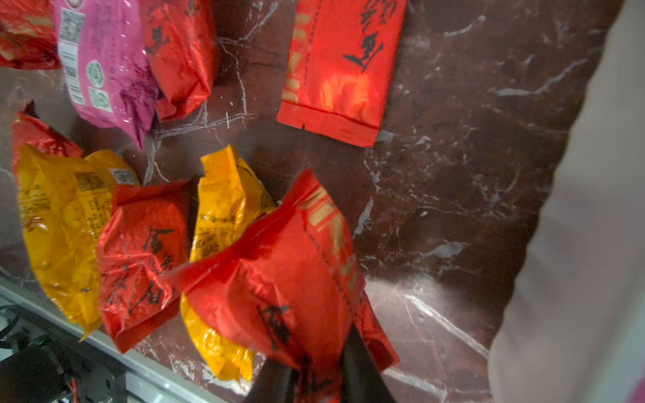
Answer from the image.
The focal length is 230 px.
Prompt: Let me check the distance from the red tea bag located at x=278, y=272 to pixel x=379, y=179. Give it in centimetres. Roughly is fine. Leave out the unit.
Response: 8

Prompt: What depth would a depth sensor at the camera report for pixel x=458, y=159 (centimetres)? Roughly is fine. Leave out the unit.
Response: 11

Prompt: Looking at this photo, what's the depth of the red tea bag located at x=278, y=272 (centimetres)? Roughly is fine. Leave out the unit.
Response: 7

Prompt: Looking at this photo, what's the depth of pixel x=65, y=161 (centimetres)? Roughly is fine. Leave out the unit.
Response: 14

Prompt: Tell me the distance from the viewpoint to pixel x=523, y=241. Give it in centimetres. Roughly is fine. Leave out the unit.
Response: 11

